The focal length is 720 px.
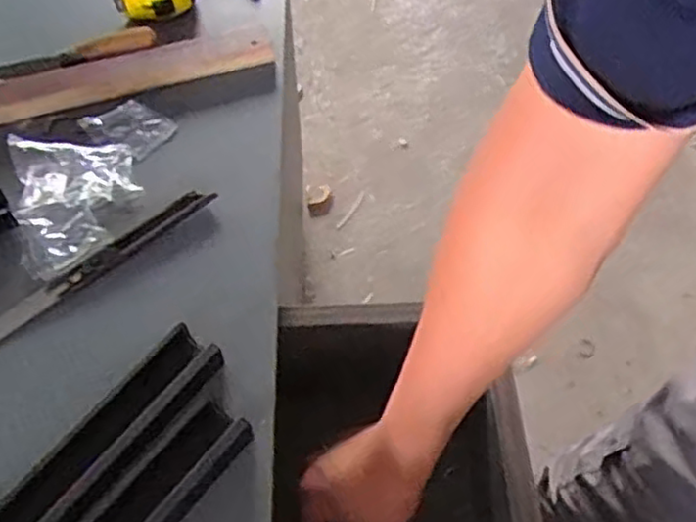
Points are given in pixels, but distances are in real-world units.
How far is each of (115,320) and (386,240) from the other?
1182mm

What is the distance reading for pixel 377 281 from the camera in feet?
5.206

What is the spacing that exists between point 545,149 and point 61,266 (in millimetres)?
368

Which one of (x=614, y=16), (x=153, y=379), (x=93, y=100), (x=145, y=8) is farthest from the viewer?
(x=145, y=8)

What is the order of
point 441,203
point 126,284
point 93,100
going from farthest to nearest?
point 441,203 > point 93,100 > point 126,284

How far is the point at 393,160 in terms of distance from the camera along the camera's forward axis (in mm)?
1948

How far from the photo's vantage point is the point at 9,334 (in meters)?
0.495

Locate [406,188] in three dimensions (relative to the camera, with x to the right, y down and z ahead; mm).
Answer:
(149, -183, 1822)

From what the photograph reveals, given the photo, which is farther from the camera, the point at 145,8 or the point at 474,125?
the point at 474,125

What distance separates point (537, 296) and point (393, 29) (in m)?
2.554

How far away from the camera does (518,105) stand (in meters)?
0.349

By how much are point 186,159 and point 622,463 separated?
487 millimetres

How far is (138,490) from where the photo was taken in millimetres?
418

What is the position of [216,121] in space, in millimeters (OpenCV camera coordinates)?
(-118, -125, 653)

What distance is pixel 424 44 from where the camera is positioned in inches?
100.57

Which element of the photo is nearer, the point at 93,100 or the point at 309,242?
the point at 93,100

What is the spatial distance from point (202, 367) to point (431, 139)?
165.3 centimetres

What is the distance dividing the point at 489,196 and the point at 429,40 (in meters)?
2.353

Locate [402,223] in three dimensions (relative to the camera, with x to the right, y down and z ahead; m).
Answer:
(0.131, -0.089, 1.716)

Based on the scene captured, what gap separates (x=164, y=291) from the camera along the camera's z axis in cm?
54.7

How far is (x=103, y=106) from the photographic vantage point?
66.2 cm

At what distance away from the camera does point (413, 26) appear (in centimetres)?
271.6

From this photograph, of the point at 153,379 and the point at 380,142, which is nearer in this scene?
the point at 153,379
